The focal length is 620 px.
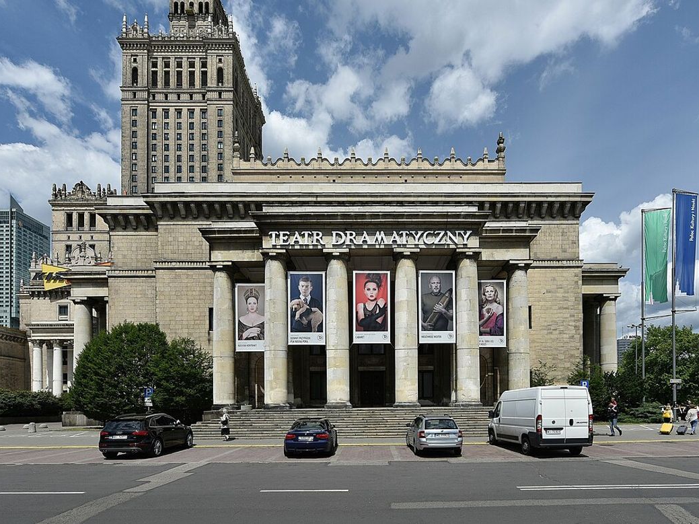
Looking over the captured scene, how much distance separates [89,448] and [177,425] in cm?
612

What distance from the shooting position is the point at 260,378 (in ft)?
157

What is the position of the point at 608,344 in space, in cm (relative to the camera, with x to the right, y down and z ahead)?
(2308, 731, 5539)

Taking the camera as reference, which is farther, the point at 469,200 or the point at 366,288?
the point at 469,200

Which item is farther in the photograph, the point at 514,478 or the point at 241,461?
the point at 241,461

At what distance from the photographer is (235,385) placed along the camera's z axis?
43384 millimetres

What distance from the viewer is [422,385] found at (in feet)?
167

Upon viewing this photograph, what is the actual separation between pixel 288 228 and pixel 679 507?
29516 millimetres

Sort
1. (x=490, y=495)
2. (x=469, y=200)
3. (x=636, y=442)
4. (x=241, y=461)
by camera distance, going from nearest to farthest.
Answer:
(x=490, y=495), (x=241, y=461), (x=636, y=442), (x=469, y=200)

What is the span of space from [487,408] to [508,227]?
41.2 ft

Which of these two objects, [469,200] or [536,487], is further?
[469,200]

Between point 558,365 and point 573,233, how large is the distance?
11.1 meters

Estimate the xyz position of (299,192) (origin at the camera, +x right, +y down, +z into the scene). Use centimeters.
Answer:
(-423, -594, 5227)

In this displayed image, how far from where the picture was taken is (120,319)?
2076 inches

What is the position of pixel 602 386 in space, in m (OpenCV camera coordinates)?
(17.37, 8.55, 42.69)

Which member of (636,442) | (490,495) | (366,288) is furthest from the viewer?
(366,288)

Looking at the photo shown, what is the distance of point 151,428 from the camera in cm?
2529

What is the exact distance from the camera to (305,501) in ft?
48.0

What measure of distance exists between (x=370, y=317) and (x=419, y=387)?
1506cm

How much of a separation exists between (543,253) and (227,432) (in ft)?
101

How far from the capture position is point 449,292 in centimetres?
3932

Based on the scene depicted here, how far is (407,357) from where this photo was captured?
38.8m

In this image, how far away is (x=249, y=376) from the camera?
156ft
